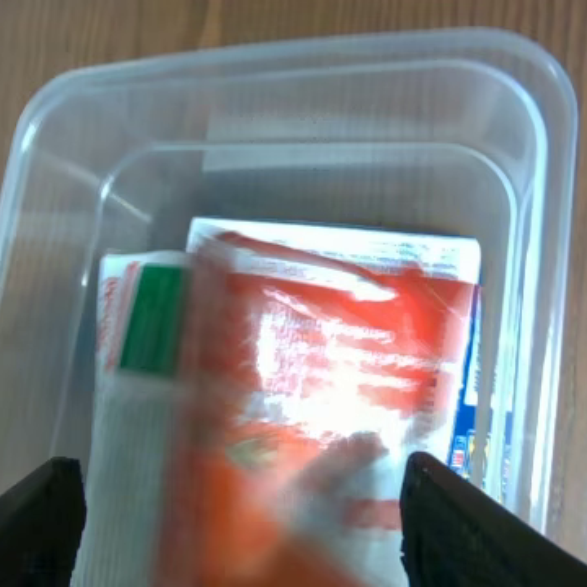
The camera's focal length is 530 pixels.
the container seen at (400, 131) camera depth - 0.205 m
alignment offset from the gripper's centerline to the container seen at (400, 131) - 0.067 m to the right; 0.039 m up
